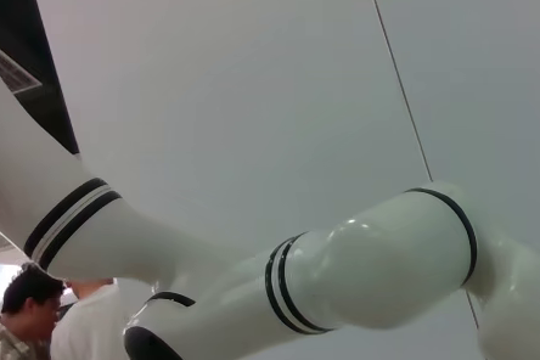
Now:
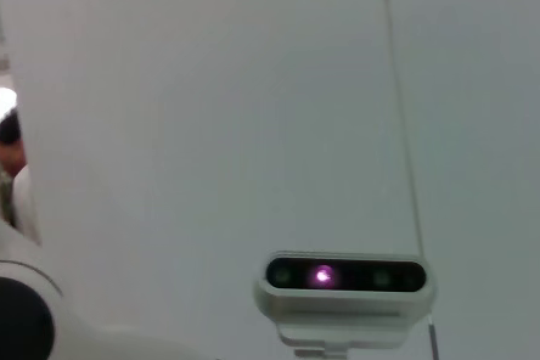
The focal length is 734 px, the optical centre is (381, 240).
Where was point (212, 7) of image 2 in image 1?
[261, 115]
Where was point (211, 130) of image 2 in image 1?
[272, 215]
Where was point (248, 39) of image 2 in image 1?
[294, 135]
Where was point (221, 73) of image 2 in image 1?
[275, 166]
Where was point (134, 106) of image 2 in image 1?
[204, 205]
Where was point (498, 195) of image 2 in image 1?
[527, 233]
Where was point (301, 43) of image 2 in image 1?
[338, 132]
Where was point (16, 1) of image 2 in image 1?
[96, 134]
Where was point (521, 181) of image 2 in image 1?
out of view
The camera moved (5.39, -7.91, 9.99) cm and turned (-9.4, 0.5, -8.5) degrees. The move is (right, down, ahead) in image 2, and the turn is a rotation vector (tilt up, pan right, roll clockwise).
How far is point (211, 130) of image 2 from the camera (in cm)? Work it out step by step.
In image 1: (272, 215)
Lens distortion: small
Without the rotation = (272, 215) rotated by (9.4, -0.5, 8.5) degrees = (277, 76)
Disparity in x = 277 − 211 = 66 px
Pixels from centre = 277 − 381 = -104 px
Depth = (focal length × move right − pixels from centre × move ahead) / disparity = (734 × 5.39 − (-104) × 9.99) / 66 = (3956.26 − (-1038.96)) / 66 = 4995.22 / 66 = 75.7 cm
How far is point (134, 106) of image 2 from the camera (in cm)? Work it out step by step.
In image 1: (204, 205)
Lens distortion: small
Without the rotation = (204, 205) rotated by (9.4, -0.5, 8.5) degrees = (209, 55)
Disparity in x = 209 − 134 = 75 px
Pixels from centre = 209 − 381 = -172 px
Depth = (focal length × move right − pixels from centre × move ahead) / disparity = (734 × 5.39 − (-172) × 9.99) / 75 = (3956.26 − (-1718.28)) / 75 = 5674.54 / 75 = 75.7 cm
